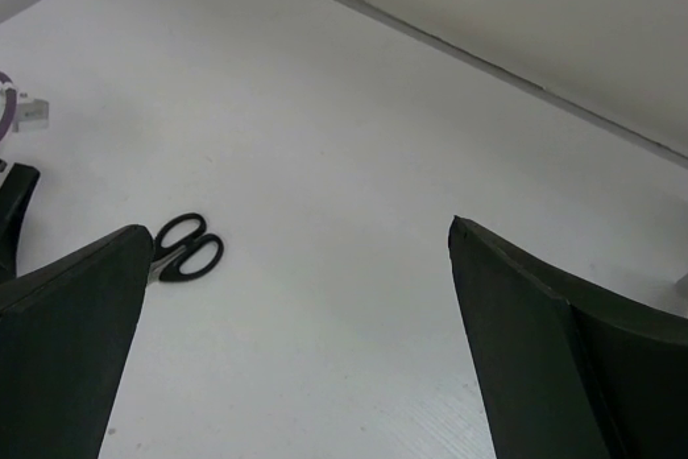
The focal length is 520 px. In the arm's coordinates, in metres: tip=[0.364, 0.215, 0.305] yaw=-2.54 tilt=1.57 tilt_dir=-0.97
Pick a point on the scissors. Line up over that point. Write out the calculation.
Scissors: pixel (170, 260)
Spot straight below the gripper: (334, 449)
Offset right in the picture: about -0.139 m
Offset up in the picture: about 0.149 m
Picture right, in the arm's axes = (cos(yaw), sin(yaw)) = (cos(-2.54), sin(-2.54)) = (-0.824, -0.566)
Picture up, in the arm's axes = (-sin(yaw), cos(yaw)) = (0.566, -0.824)
Move = offset right * picture right + offset up * picture up = -0.139 * (-0.824, -0.566) + 0.149 * (0.566, -0.824) = (0.199, -0.044) m
New position = tip + move = (0.364, 0.215) + (0.199, -0.044) = (0.563, 0.171) m
Length of the move = sqrt(0.199^2 + (-0.044)^2) = 0.204 m
Lined up to begin with (within 0.02 m)? 0.204 >= 0.02, so no
